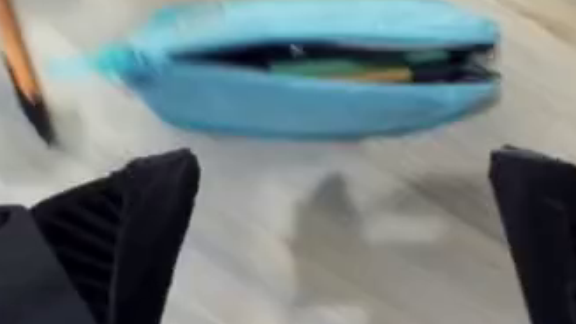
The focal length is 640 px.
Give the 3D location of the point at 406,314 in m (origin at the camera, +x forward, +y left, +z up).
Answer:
(0.422, -0.077, -0.099)

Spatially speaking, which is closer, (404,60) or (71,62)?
(404,60)

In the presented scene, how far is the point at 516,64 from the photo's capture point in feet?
1.35

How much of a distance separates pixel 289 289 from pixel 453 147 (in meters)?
0.14

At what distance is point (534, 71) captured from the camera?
41.0cm

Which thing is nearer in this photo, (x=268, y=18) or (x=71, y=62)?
(x=268, y=18)

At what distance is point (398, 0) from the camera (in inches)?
16.09

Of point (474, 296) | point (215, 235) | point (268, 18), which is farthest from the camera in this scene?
point (215, 235)

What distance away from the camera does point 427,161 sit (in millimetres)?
421

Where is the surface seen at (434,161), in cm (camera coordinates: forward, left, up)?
(42.0, -9.7, 0.1)

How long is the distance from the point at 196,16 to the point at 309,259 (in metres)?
0.17

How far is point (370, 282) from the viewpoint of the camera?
42.6 centimetres

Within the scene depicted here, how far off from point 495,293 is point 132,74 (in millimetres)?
261

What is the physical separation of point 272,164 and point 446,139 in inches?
4.63

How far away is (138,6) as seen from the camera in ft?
1.49

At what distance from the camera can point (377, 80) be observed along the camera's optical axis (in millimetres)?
385

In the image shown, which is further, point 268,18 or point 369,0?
point 369,0

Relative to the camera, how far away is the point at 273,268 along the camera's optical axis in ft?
1.44

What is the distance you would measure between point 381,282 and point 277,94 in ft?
0.48

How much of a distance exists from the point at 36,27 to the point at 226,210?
0.19m

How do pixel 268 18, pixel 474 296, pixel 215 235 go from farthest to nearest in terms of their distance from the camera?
1. pixel 215 235
2. pixel 474 296
3. pixel 268 18

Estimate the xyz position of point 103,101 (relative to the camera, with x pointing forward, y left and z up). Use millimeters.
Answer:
(459, 128, 43)

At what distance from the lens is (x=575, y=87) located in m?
0.41
